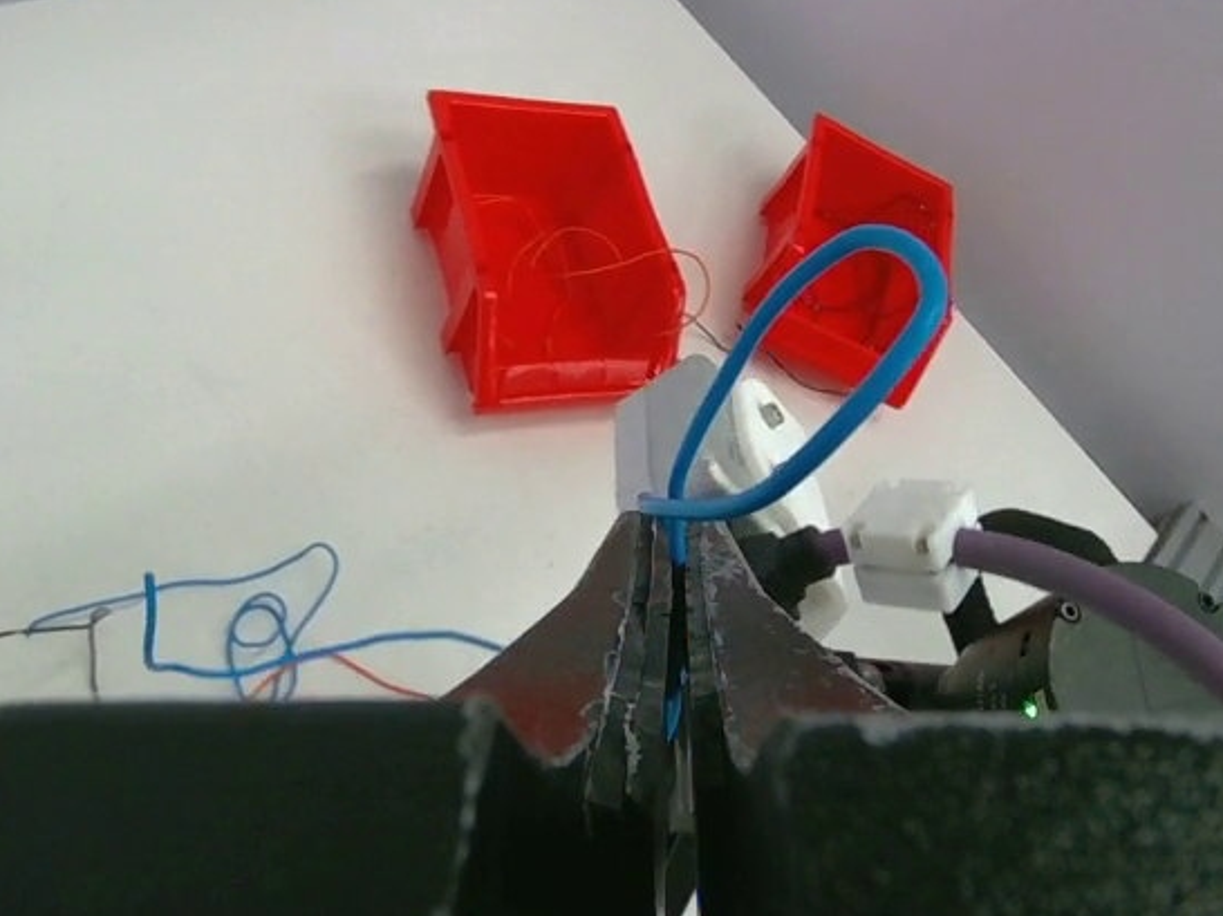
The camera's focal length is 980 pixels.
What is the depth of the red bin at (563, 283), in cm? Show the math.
Actual size ≈ 17.9 cm
Opposite edges: (512, 100), (583, 399)
Size in the image = √((583 − 512)² + (399 − 100)²) = 307 px
Depth = focal length × actual size / size in the image = 980 × 17.9 / 307 = 57.1 cm
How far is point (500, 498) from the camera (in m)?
0.526
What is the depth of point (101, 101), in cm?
53.9
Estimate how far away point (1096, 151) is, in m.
0.709
